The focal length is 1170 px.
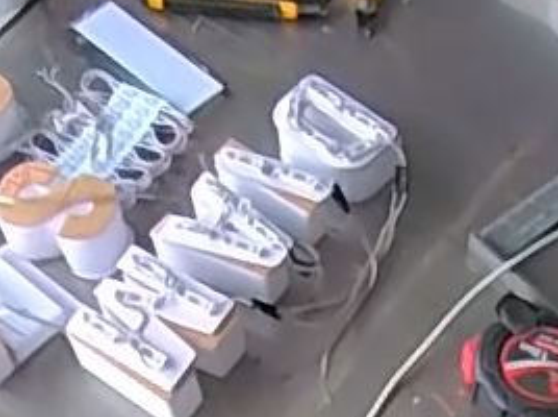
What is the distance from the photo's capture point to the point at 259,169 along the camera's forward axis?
2.581 feet

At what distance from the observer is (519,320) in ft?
2.374

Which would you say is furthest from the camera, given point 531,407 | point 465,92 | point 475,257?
point 465,92

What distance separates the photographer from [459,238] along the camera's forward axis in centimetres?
79.0

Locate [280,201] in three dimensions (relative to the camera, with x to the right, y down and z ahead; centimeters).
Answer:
(0.1, -0.5, 76.9)

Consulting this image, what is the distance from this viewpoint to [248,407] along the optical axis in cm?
73.9

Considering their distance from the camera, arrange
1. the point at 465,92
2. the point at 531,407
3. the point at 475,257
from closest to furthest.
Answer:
the point at 531,407 < the point at 475,257 < the point at 465,92

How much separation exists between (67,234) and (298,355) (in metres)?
0.172

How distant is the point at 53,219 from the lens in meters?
0.780

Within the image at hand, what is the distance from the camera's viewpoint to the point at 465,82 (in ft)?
2.887

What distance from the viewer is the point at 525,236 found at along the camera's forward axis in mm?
785

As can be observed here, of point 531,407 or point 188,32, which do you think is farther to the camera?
point 188,32

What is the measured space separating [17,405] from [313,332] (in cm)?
19.5

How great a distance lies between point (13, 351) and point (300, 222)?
0.202 metres

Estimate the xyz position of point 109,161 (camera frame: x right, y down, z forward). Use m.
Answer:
(-0.122, -0.034, 0.840)

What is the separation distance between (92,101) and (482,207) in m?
0.297

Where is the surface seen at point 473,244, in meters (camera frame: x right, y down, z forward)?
(0.131, 0.024, 0.787)

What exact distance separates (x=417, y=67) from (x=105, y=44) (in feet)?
0.799

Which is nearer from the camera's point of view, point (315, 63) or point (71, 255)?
point (71, 255)

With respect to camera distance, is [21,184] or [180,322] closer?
[180,322]

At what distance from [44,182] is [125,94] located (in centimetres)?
11.3

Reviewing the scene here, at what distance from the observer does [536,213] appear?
79.6cm

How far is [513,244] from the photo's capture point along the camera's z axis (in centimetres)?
78.3
